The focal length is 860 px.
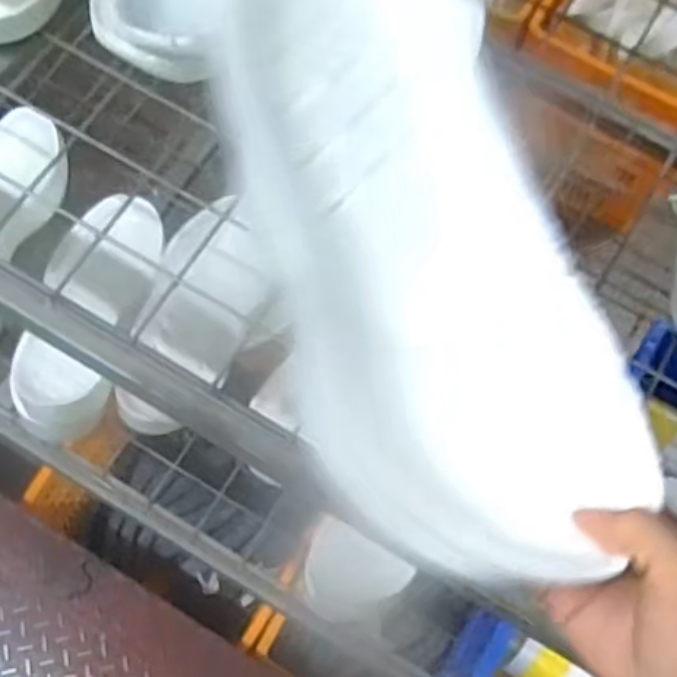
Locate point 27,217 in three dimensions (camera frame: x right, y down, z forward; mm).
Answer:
(-373, -142, 1017)

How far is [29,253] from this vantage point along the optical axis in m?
1.026

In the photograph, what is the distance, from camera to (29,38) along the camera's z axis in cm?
69.3

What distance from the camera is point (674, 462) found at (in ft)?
3.265

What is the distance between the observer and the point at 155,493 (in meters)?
0.978

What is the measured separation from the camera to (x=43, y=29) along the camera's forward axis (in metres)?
0.700

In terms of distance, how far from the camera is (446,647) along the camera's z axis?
0.923 m

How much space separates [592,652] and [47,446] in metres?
0.726

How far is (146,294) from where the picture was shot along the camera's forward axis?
3.235 feet

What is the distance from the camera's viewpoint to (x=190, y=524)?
979 mm

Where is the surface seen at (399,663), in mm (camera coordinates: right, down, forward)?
(69, 365, 937)

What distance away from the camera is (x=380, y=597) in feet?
3.090

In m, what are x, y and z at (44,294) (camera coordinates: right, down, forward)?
(-0.213, -0.031, 0.608)

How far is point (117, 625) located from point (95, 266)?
558 millimetres
